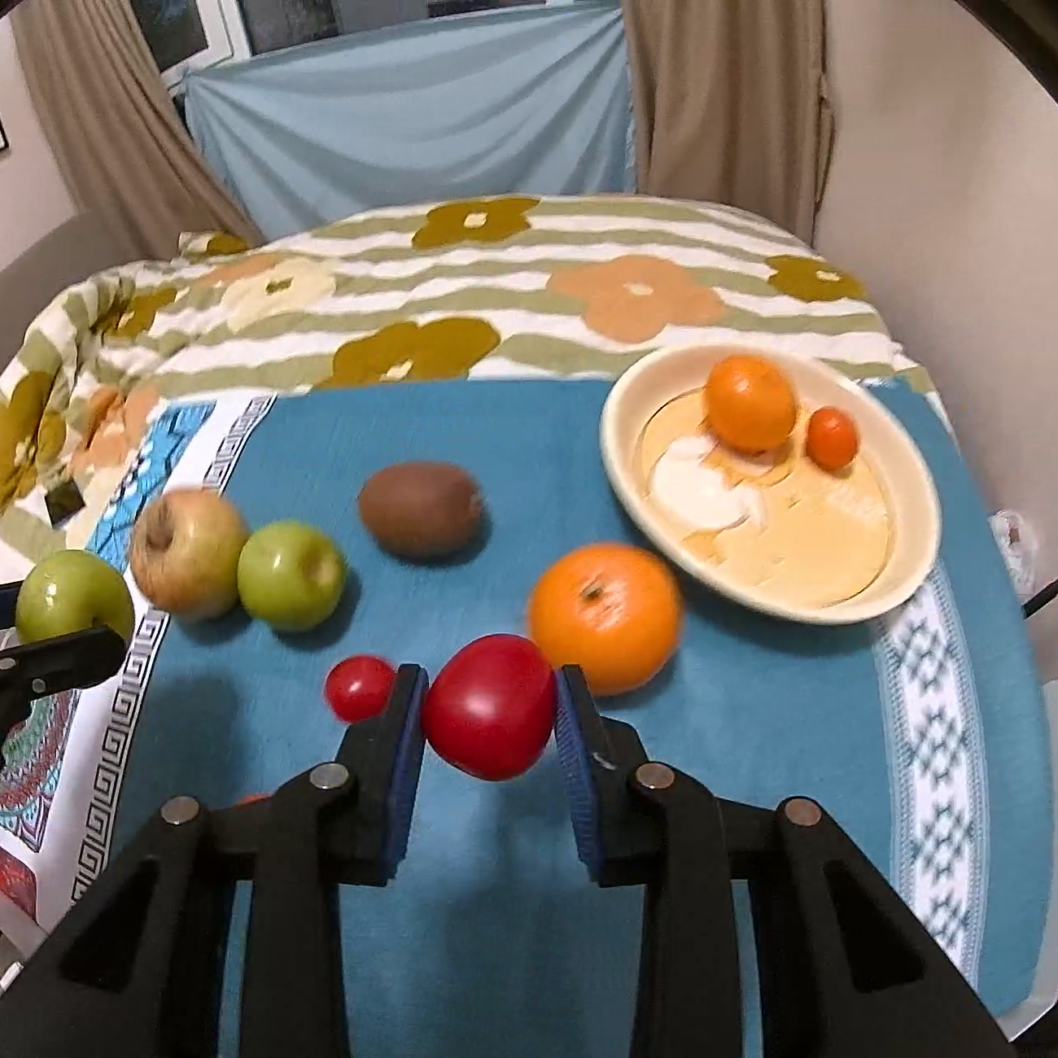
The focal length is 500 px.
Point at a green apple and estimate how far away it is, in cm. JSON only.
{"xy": [289, 567], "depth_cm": 20.9}
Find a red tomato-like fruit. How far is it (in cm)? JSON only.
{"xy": [487, 710], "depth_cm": 10.5}
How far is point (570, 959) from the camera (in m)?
0.145
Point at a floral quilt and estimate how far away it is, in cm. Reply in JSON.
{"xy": [483, 288], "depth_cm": 74.6}
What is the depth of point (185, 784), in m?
0.200
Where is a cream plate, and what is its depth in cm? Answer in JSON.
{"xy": [669, 373], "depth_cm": 27.9}
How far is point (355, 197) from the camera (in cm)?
120.4
